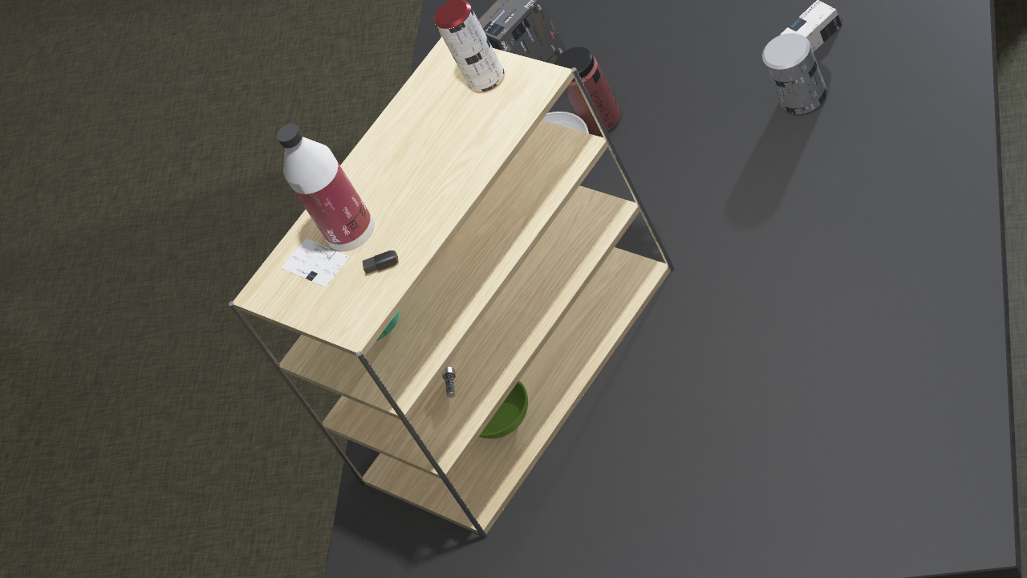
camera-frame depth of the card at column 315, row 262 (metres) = 2.99
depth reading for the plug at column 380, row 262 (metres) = 2.92
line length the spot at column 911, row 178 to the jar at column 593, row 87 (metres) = 0.53
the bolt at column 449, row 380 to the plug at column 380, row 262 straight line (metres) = 0.29
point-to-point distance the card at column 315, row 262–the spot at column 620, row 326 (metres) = 0.54
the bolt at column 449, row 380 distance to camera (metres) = 3.15
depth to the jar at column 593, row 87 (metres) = 3.51
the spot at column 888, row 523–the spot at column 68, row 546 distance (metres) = 2.17
